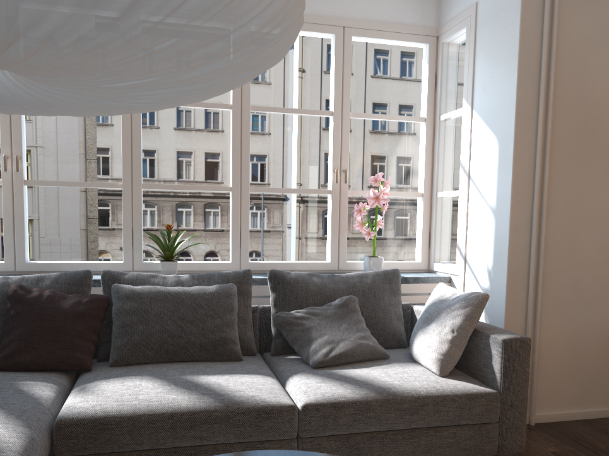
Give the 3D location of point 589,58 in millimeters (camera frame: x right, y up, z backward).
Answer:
(1610, 956, -3251)

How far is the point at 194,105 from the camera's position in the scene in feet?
12.0

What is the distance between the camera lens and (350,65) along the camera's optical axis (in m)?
3.90

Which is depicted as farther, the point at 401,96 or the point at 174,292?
the point at 401,96

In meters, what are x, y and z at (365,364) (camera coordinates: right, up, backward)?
(0.31, -0.69, -2.80)

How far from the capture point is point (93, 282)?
3207 millimetres

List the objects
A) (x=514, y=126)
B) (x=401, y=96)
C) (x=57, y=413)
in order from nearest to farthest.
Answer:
1. (x=57, y=413)
2. (x=514, y=126)
3. (x=401, y=96)

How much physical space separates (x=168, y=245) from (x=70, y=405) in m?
1.41

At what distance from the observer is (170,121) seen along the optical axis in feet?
188

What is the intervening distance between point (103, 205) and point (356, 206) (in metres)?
57.3

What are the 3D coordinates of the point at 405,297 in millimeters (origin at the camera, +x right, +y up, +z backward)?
(671, -462, -3688)

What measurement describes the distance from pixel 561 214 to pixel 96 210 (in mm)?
57348

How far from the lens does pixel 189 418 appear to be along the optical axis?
2162mm

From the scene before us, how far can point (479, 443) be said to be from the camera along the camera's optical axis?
2477 mm

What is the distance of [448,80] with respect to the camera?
1160 inches

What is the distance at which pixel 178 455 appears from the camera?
2153 mm

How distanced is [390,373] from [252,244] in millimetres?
54574

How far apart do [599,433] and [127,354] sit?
261 cm

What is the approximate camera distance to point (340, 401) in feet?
7.66

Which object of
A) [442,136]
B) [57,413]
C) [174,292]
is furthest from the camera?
[442,136]

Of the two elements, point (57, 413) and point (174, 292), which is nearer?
point (57, 413)

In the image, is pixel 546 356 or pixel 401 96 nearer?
pixel 546 356

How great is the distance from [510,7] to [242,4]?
268 centimetres
